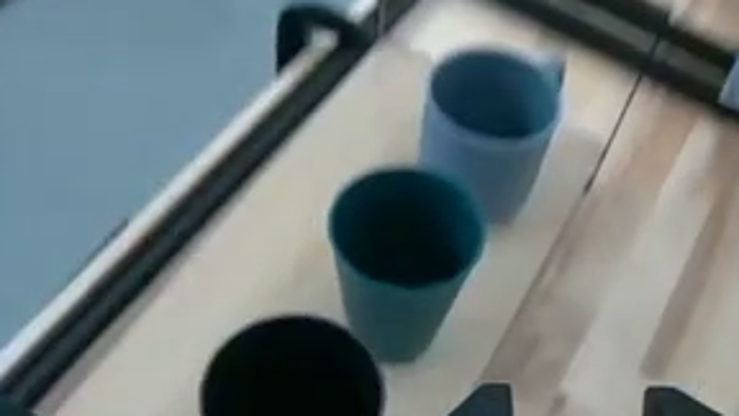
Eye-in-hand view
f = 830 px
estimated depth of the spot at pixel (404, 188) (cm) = 47.4
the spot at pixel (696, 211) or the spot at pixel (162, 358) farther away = spot at pixel (696, 211)
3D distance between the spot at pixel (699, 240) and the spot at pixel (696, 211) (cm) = 3.0
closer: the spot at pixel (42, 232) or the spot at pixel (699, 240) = spot at pixel (699, 240)
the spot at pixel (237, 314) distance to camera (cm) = 53.7
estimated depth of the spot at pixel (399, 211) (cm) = 48.4
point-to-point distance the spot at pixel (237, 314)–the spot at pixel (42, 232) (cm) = 123.2
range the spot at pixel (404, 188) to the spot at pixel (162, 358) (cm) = 18.0
